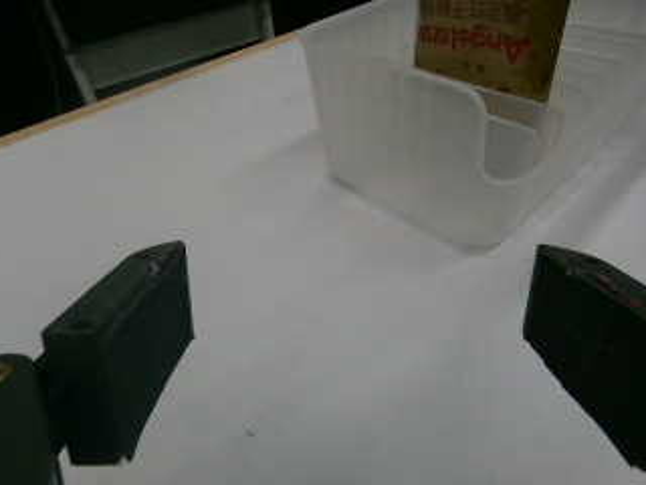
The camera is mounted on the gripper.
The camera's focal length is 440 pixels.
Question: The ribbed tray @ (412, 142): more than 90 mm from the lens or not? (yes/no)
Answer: Yes.

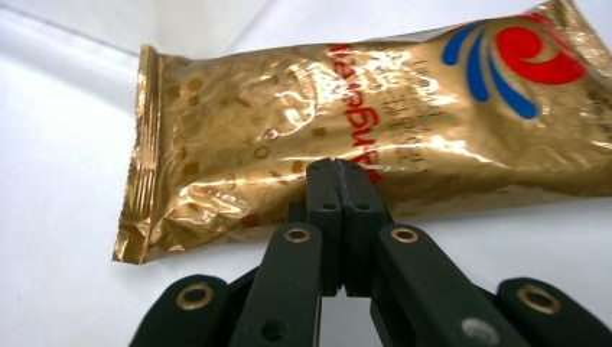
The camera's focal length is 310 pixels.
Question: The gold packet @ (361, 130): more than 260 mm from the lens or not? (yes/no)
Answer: No.

